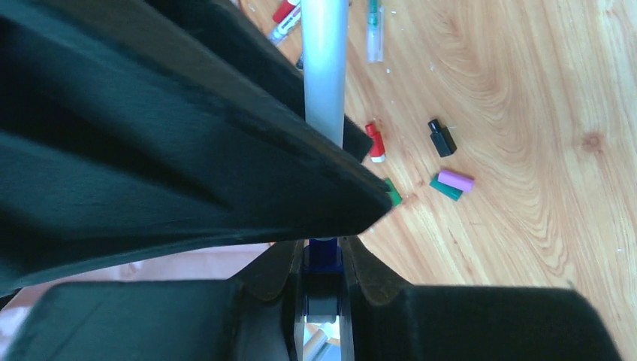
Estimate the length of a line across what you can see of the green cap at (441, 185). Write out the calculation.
Actual size ≈ 3.0 cm
Edges: (431, 179), (459, 197)
Apparent size = √((459 − 431)² + (197 − 179)²) = 33 px
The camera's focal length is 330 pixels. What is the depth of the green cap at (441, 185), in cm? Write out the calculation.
Depth = focal length × actual size ÷ apparent size = 330 × 3.0 ÷ 33 = 30.0 cm
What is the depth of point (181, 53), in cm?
4.8
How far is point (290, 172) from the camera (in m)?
0.063
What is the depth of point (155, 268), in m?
0.503
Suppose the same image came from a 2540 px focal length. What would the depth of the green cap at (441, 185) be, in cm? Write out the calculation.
Depth = focal length × actual size ÷ apparent size = 2540 × 3.0 ÷ 33 = 230.9 cm
